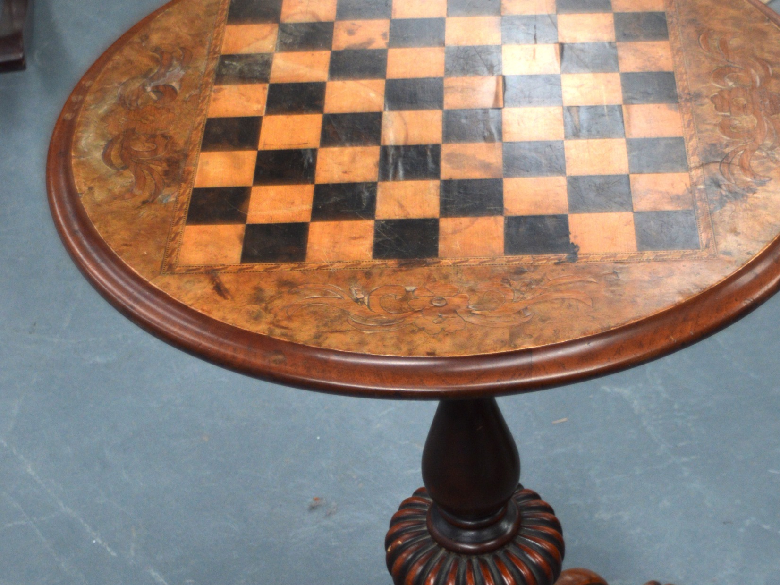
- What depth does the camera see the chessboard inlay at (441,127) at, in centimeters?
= 132.6
